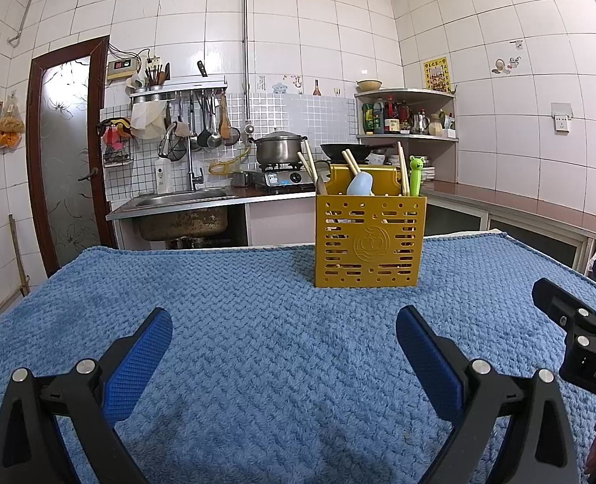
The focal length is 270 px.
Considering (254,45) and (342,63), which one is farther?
(342,63)

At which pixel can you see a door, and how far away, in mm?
(66, 164), 1233 mm

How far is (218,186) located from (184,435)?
1.56 metres

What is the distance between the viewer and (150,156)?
4.660ft

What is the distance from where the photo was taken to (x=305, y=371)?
0.23m

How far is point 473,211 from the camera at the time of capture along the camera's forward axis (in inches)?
41.37

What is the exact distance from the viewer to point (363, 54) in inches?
68.23

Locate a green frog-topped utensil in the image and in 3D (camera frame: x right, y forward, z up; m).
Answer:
[415, 175], at (0.167, 0.352, 0.092)

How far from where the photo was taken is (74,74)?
41.67 inches

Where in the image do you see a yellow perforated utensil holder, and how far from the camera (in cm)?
(369, 242), 35.7 cm

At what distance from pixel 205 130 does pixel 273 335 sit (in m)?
1.42

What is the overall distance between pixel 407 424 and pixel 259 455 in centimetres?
11.0

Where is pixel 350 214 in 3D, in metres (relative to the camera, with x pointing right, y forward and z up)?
(0.069, 0.350, 0.036)

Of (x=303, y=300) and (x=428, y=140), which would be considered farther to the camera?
(x=428, y=140)

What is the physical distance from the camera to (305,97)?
168.0cm

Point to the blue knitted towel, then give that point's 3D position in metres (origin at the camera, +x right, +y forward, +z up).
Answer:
(261,305), at (-0.046, 0.336, -0.081)

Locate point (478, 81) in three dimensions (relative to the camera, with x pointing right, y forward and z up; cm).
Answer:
(122.4, 127.5, 104.2)

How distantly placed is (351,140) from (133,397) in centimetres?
205.3

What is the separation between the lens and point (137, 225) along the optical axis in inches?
43.65

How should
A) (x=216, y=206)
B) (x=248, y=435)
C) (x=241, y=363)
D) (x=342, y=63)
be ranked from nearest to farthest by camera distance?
(x=248, y=435), (x=241, y=363), (x=216, y=206), (x=342, y=63)

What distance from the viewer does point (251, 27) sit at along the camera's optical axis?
4.558 ft

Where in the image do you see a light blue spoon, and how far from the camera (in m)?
(359,184), 0.385 m

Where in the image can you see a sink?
(183, 217)
